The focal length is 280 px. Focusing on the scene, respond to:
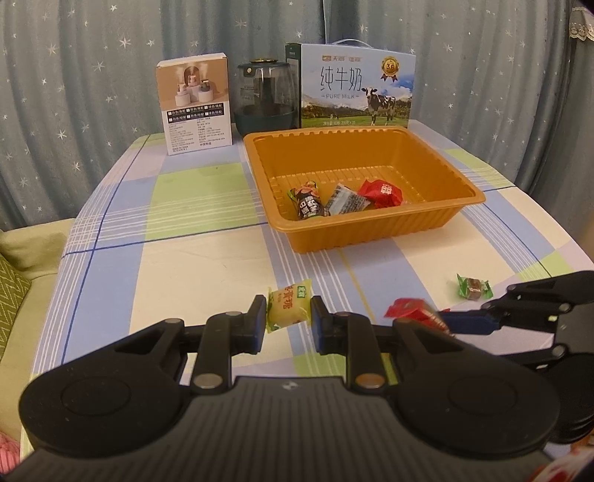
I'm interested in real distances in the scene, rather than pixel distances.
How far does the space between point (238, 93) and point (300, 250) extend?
36.6 centimetres

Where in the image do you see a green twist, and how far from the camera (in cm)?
[474, 288], 23.6 cm

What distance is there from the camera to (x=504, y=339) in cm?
20.0

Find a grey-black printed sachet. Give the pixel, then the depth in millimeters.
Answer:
[345, 200], 329 millimeters

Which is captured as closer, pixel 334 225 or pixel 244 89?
pixel 334 225

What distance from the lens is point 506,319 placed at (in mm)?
137

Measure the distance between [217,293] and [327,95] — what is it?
44.6 centimetres

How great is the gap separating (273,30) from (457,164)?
0.536 meters

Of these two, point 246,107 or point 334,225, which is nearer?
point 334,225

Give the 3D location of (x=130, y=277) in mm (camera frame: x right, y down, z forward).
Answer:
(-173, 47, 264)

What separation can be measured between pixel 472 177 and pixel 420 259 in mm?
291

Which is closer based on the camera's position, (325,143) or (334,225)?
(334,225)

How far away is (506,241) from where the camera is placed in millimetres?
310

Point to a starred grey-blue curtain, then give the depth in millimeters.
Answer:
(93, 56), 469 millimeters

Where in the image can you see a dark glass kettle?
[267, 98]

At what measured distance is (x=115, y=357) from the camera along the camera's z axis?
61mm

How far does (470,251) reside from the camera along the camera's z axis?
296mm

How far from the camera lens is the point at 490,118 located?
2.865 feet

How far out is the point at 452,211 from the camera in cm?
30.0

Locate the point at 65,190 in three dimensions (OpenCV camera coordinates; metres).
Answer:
(-0.734, -0.145, 0.680)

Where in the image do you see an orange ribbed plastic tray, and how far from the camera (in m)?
(371,237), 0.302 m

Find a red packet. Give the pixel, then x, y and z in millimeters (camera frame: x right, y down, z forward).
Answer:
(382, 193), at (119, -53, 338)

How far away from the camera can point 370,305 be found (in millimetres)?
245
